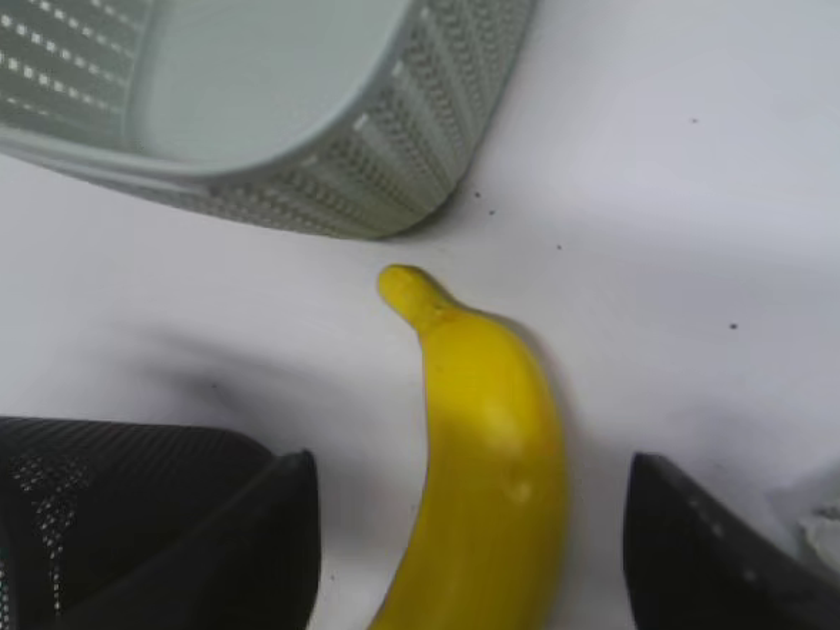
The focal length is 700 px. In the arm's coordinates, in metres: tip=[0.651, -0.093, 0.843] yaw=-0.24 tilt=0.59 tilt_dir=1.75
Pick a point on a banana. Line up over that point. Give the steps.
Banana: at (464, 609)
Where the gripper would land: (516, 501)
Offset right in the picture ≈ -0.012 m
Offset up in the picture ≈ -0.024 m
Picture right, in the arm's axes = (cos(yaw), sin(yaw)) = (cos(-0.24), sin(-0.24)) = (0.971, -0.238)
Picture up, in the arm's axes = (-sin(yaw), cos(yaw)) = (0.238, 0.971)
Move = offset right * picture right + offset up * picture up = -0.012 * (0.971, -0.238) + (-0.024) * (0.238, 0.971) = (-0.017, -0.020) m
Goal = tip + move = (0.651, -0.093) + (-0.017, -0.020) = (0.634, -0.113) m
Distance to move = sqrt((-0.017)^2 + (-0.020)^2) = 0.026 m
Already lined up (within 0.02 m)? 0.026 >= 0.02, so no
